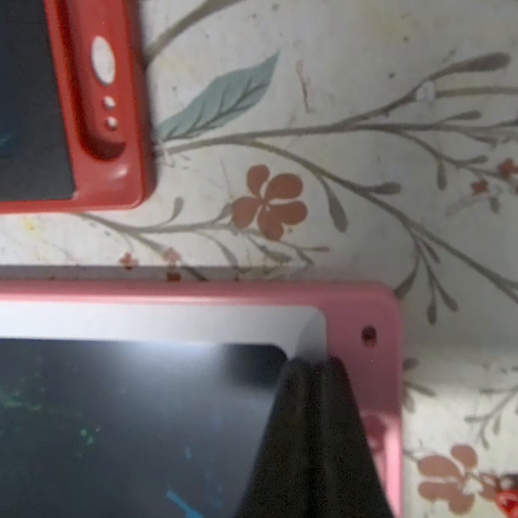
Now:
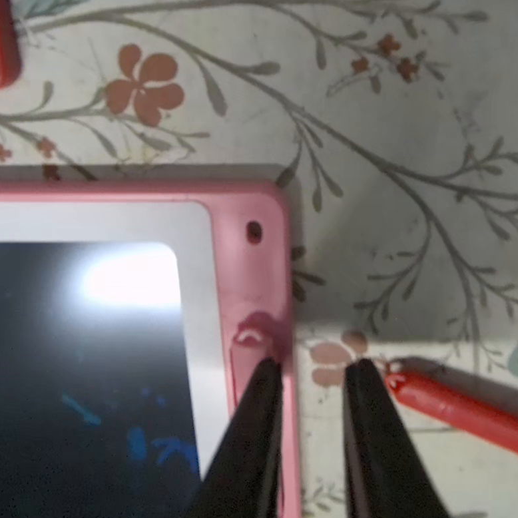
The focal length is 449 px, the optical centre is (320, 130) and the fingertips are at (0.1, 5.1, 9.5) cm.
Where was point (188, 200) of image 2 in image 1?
[304, 304]
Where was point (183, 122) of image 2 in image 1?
[304, 237]
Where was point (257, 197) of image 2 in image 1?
[374, 302]
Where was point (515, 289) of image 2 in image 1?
out of view
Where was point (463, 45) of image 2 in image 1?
out of view
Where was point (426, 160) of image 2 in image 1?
out of view
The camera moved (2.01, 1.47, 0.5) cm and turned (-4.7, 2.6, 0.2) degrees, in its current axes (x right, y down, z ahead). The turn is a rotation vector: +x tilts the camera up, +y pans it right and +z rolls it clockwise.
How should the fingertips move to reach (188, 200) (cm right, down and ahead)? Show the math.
Same point in image 1: (304, 304)
Lens distortion: small
Without the rotation = (304, 304) rotated by (4.7, -2.6, -0.2) degrees = (285, 263)
Disparity in x = 285 − 188 = 97 px
Pixels from centre = 285 − 320 = -35 px
Depth = (focal length × move right − pixels from centre × move ahead) / disparity = (449 × 2.01 − (-35) × 0.5) / 97 = (902.49 − (-17.5)) / 97 = 919.99 / 97 = 9.5 cm
Right of the camera = (x − centre x) × depth / focal length = (188 − 320) × 9.5 / 449 = -2.8 cm
Down from the camera = (y − centre y) × depth / focal length = (200 − 130) × 9.5 / 449 = 1.5 cm
Offset = (right, down, depth) − fingertips = (-2.8, 1.5, 9.5) − (0.1, 5.1, 9.5) = (-2.9, -3.6, 0.0) cm
Between the fingers? no
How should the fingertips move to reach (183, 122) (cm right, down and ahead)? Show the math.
Same point in image 1: (304, 237)
Lens distortion: small
Without the rotation = (304, 237) rotated by (4.7, -2.6, -0.2) degrees = (284, 199)
Disparity in x = 284 − 183 = 101 px
Pixels from centre = 284 − 320 = -36 px
Depth = (focal length × move right − pixels from centre × move ahead) / disparity = (449 × 2.01 − (-36) × 0.5) / 101 = (902.49 − (-18)) / 101 = 920.49 / 101 = 9.1 cm
Right of the camera = (x − centre x) × depth / focal length = (183 − 320) × 9.1 / 449 = -2.8 cm
Down from the camera = (y − centre y) × depth / focal length = (122 − 130) × 9.1 / 449 = -0.2 cm
Offset = (right, down, depth) − fingertips = (-2.8, -0.2, 9.1) − (0.1, 5.1, 9.5) = (-2.9, -5.3, -0.4) cm
Between the fingers? no
